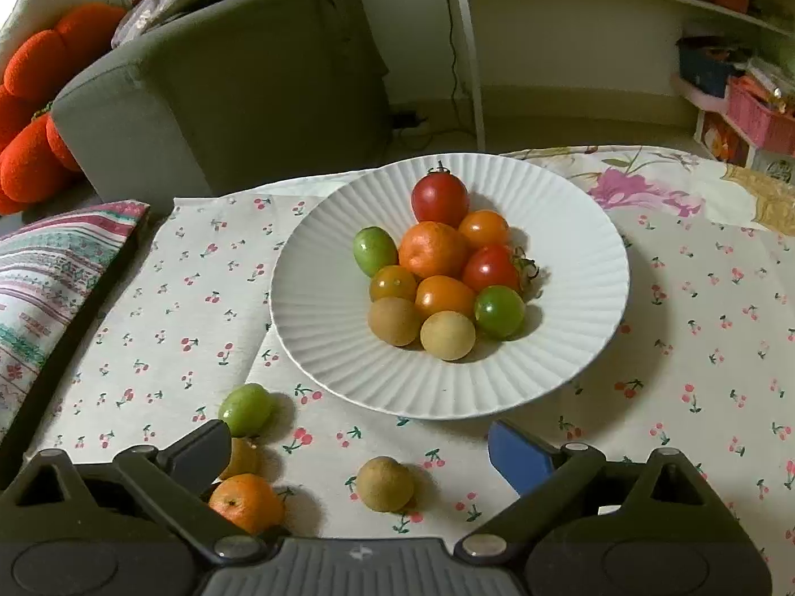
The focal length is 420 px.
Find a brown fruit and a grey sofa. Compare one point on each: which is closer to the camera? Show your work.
Brown fruit: at (386, 484), depth ≈ 18.2 cm
Grey sofa: at (227, 95), depth ≈ 39.4 cm
Comparison: 18.2 < 39.4
Closer to the camera: brown fruit
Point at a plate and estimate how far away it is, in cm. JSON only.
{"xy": [561, 372], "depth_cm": 17.2}
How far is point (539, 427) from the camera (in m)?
0.200
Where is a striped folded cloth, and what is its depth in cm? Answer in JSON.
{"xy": [7, 326], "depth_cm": 28.9}
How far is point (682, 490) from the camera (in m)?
0.064
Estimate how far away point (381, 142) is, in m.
0.972
